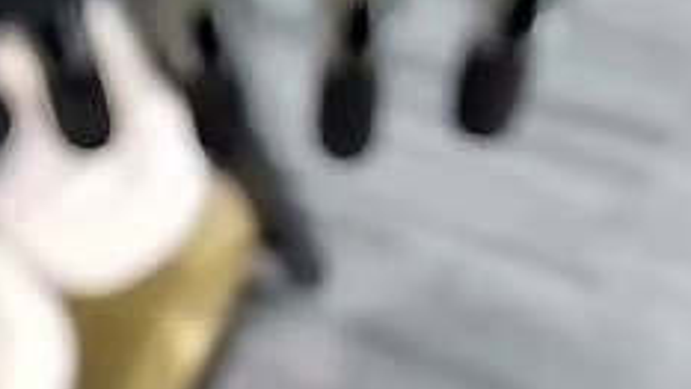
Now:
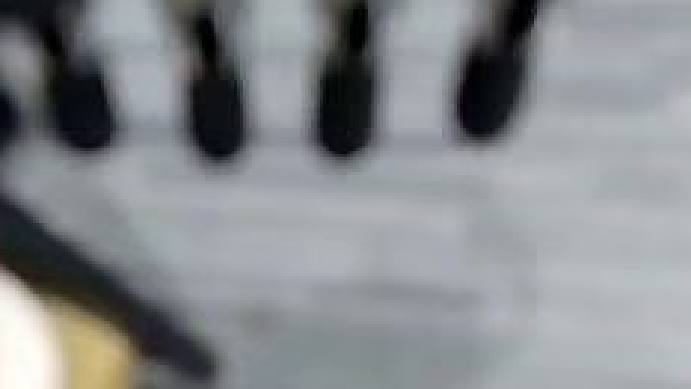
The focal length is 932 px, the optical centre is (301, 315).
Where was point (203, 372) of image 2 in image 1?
[307, 279]
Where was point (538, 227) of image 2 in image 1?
[679, 230]
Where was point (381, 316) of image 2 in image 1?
[496, 273]
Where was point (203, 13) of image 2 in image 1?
on the gripper
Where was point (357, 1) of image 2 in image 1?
on the gripper
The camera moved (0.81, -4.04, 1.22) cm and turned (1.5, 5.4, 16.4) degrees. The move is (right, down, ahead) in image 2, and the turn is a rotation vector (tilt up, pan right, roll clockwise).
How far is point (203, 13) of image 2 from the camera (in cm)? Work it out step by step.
Match in image 1: it moves with the camera, so can't triangulate
Estimated depth ≈ 15.0 cm
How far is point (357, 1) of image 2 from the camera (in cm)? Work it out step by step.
Match in image 1: it moves with the camera, so can't triangulate
Estimated depth ≈ 14.6 cm
